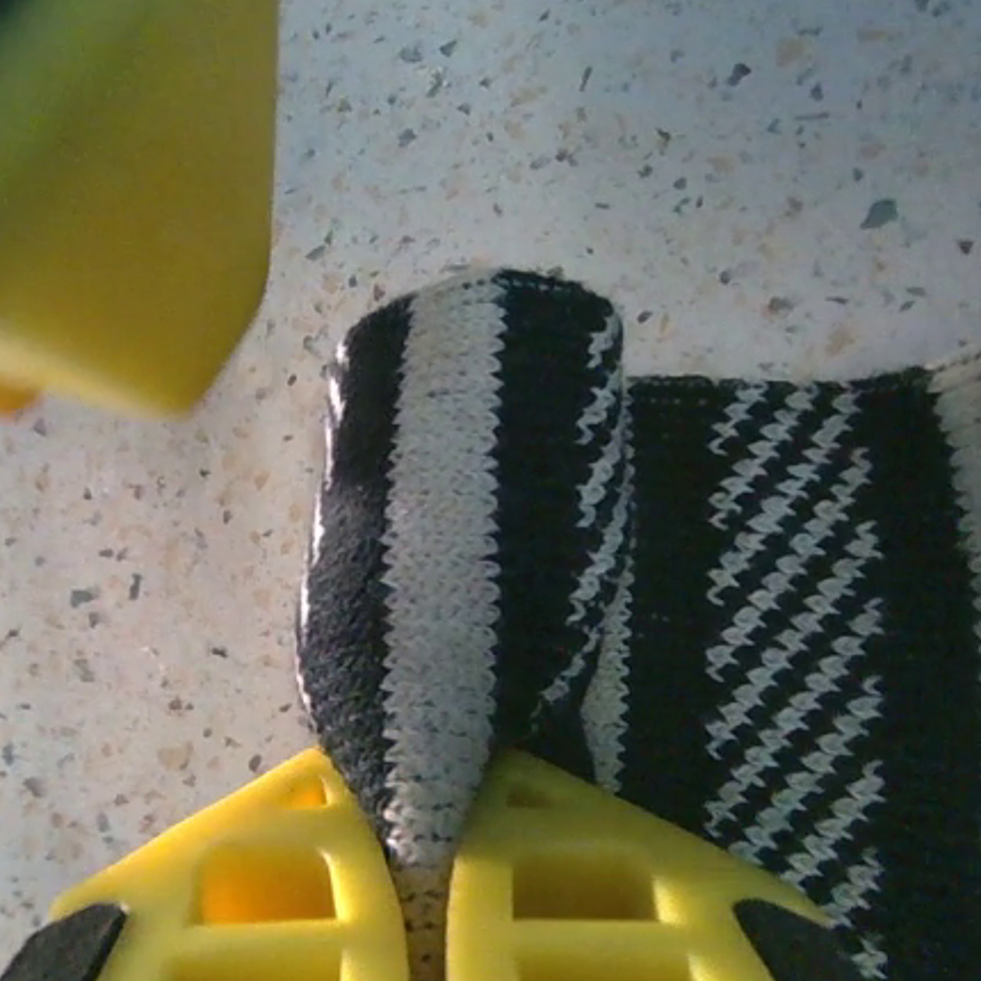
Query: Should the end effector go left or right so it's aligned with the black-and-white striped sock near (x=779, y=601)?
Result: Right, as far as I can tell.
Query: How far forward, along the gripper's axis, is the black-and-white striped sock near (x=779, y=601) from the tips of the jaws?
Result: 9 mm in the pointing direction.
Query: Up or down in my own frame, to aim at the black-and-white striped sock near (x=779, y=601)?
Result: That's a move up.
